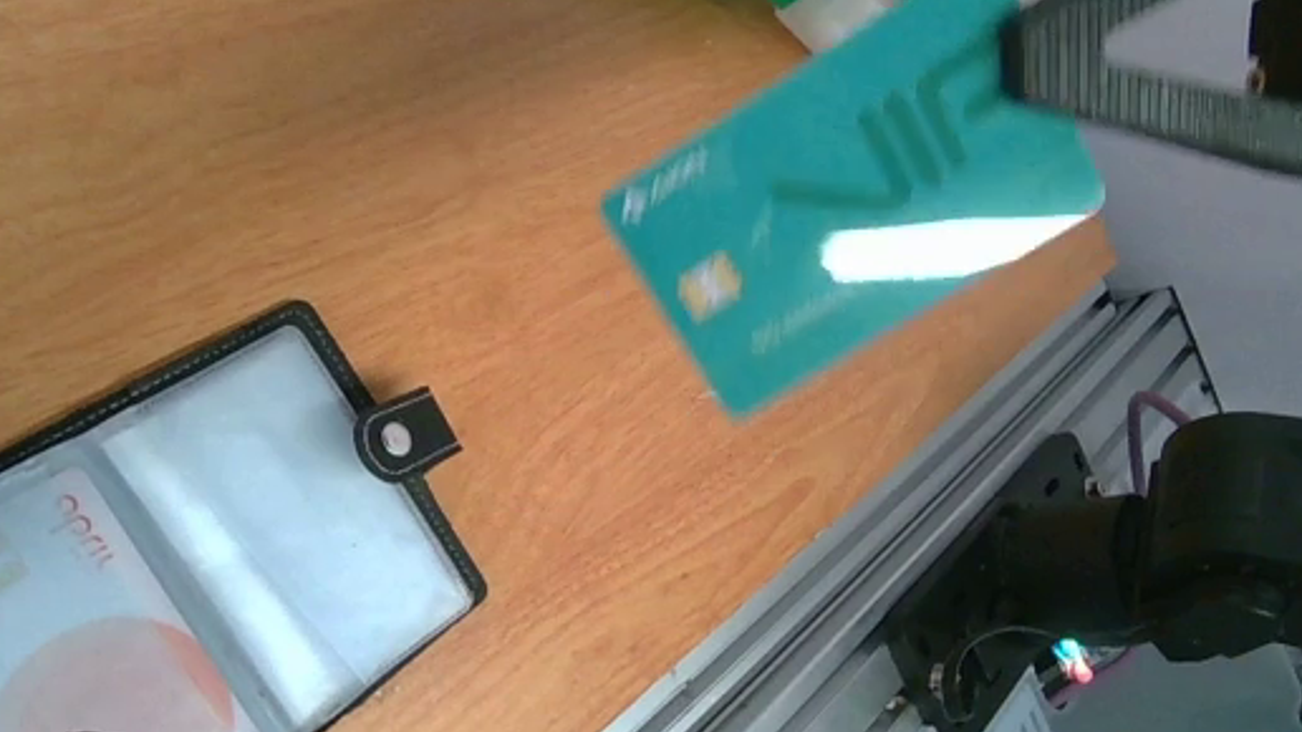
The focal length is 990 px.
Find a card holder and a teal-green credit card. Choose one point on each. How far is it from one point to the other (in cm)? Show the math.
Card holder: at (198, 564), depth ≈ 24.6 cm
Teal-green credit card: at (876, 180), depth ≈ 18.8 cm
Gap in the image plane ≈ 17.3 cm
Depth gap = 24.6 − 18.8 = 5.8 cm
Straight-line distance = √(gap in the image plane² + depth gap²) = √(17.3² + 5.8²) = 18.2 cm
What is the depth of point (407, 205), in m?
0.313
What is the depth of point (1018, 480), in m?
0.491
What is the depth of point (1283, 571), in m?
0.347
